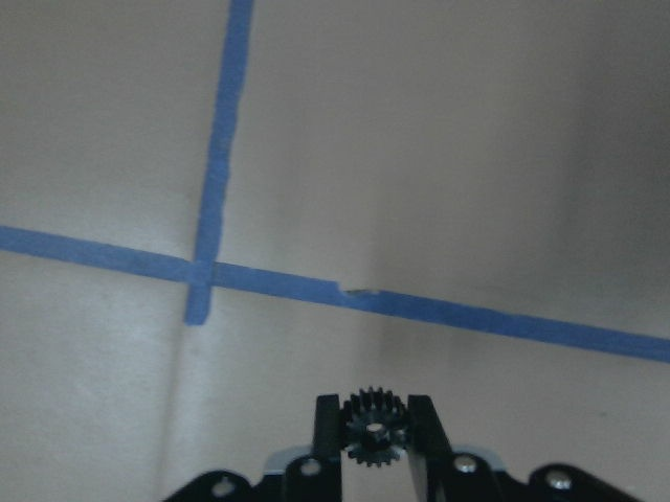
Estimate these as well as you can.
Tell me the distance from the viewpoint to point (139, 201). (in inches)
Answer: Depth: 7.8 in.
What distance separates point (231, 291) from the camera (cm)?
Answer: It's about 19.9 cm away.
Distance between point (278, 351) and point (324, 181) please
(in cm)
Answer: approx 7.2 cm
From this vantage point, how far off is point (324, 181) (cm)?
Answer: That's 19.5 cm.
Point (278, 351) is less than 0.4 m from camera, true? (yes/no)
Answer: Yes.
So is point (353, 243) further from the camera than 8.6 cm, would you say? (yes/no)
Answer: Yes.
